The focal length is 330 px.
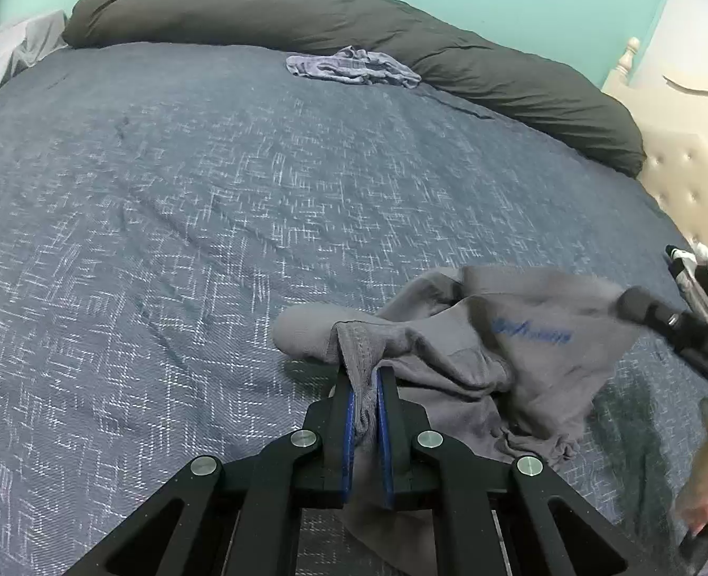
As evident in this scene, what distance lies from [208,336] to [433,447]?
128 millimetres

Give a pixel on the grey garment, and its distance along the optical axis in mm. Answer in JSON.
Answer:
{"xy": [495, 350], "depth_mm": 148}

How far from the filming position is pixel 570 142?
73.3 cm

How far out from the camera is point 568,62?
0.825 meters

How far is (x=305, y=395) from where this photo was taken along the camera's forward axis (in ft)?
0.513

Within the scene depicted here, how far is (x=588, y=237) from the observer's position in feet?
1.297

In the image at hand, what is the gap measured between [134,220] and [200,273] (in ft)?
0.235

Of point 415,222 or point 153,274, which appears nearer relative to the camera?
point 153,274

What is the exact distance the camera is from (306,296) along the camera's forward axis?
0.192m

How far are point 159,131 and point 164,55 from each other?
0.391 m

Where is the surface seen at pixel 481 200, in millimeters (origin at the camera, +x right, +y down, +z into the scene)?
(145, -101, 344)

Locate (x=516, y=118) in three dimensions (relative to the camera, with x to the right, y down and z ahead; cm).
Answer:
(42.5, -44.8, 70.0)

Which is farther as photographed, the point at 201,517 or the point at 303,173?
the point at 303,173

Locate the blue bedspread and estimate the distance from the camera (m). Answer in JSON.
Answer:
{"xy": [178, 203], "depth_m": 0.208}

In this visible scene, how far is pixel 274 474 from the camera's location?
63mm

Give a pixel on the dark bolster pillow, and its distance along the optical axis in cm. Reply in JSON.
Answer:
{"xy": [352, 34], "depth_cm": 55.7}

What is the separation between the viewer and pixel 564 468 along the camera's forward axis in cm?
16.6

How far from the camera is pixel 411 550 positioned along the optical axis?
10.8 centimetres

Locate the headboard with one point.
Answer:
(705, 181)

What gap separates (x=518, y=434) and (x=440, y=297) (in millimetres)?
85

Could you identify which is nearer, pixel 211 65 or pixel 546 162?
pixel 211 65

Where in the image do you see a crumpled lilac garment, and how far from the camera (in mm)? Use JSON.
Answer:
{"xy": [352, 65], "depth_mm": 526}
